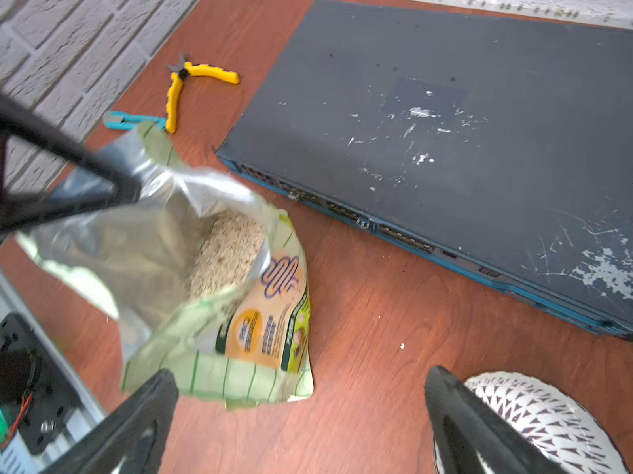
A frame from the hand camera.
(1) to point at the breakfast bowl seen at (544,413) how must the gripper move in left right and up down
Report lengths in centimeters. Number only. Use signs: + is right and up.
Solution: (17.7, -11.6)
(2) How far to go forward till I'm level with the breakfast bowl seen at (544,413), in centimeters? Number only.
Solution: 6.2
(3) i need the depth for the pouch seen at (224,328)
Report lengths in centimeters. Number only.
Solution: 16.4
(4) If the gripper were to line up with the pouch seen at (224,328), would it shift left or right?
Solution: left
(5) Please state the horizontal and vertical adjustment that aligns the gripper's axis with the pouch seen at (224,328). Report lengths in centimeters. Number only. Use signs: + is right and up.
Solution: (-5.4, -3.5)
